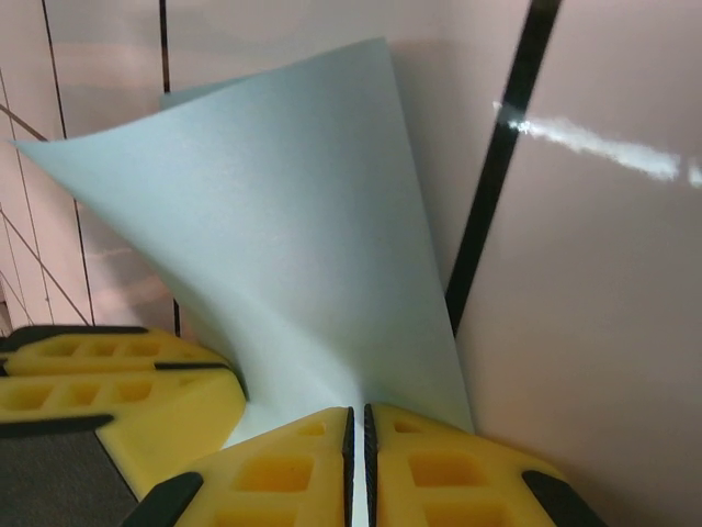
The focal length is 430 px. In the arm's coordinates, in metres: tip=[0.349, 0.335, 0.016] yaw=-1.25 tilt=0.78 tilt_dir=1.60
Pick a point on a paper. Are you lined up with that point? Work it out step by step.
Paper: pixel (296, 266)
Spot straight below the gripper: (371, 420)
Error right in the picture: about -0.014 m
Error up in the picture: about 0.035 m
Picture right, in the arm's axes = (cos(yaw), sin(yaw)) = (cos(-1.25), sin(-1.25)) = (0.315, -0.949)
Picture up, in the arm's axes = (-sin(yaw), cos(yaw)) = (0.949, 0.315)
Move = error right * picture right + error up * picture up = -0.014 * (0.315, -0.949) + 0.035 * (0.949, 0.315) = (0.029, 0.024) m
Target = tip + move = (0.349, 0.335) + (0.029, 0.024) = (0.378, 0.359) m
Length of the move = sqrt(0.029^2 + 0.024^2) = 0.038 m
Lined up (within 0.02 m)? 0.038 >= 0.02, so no
